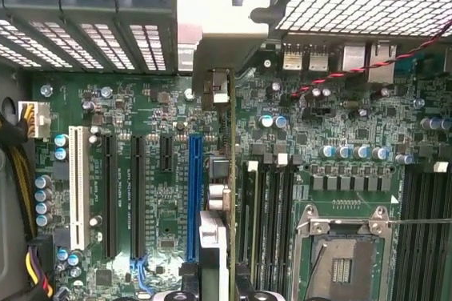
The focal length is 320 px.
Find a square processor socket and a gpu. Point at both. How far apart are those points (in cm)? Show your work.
Square processor socket: at (341, 261), depth ≈ 24.2 cm
Gpu: at (214, 244), depth ≈ 13.1 cm
Gap in the image plane ≈ 11.2 cm
Depth gap = 24.2 - 13.1 = 11.1 cm
Straight-line distance = √(gap in the image plane² + depth gap²) = √(11.2² + 11.1²) = 15.8 cm
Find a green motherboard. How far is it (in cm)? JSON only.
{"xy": [157, 109], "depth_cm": 22.5}
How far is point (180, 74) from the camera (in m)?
0.22
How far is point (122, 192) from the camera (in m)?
0.23
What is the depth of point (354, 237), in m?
0.24
